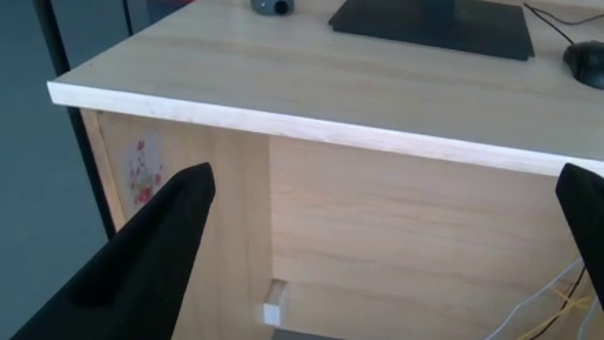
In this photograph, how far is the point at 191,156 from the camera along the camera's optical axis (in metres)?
0.60

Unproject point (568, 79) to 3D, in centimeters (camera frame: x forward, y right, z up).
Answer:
(44.1, 27.5, 9.4)

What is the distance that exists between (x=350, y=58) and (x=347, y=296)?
84.4cm

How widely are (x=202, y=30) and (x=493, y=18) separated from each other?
1.175 feet

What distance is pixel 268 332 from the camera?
1246 millimetres

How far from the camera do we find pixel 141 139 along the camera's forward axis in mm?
482

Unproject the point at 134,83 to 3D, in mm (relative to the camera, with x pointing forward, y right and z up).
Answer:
(384, -132, 69)

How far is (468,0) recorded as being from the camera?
62.3cm

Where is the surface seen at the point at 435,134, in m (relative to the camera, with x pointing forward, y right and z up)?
(0.328, 0.100, 0.026)

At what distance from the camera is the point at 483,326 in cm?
111.5

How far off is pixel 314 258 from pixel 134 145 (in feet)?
2.34

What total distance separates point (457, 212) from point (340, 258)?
311 millimetres

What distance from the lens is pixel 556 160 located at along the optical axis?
311 millimetres

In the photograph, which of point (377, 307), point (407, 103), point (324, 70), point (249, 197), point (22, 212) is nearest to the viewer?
point (407, 103)

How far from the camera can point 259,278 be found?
1060mm

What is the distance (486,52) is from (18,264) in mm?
1667

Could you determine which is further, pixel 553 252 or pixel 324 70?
pixel 553 252

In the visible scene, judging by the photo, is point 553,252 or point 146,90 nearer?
point 146,90

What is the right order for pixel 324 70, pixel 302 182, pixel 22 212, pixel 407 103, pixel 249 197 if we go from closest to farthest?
pixel 407 103 → pixel 324 70 → pixel 249 197 → pixel 302 182 → pixel 22 212

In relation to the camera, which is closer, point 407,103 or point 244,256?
point 407,103

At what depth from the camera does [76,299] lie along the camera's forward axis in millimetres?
86

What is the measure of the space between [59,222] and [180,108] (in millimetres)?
1600

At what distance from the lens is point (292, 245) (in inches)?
43.51
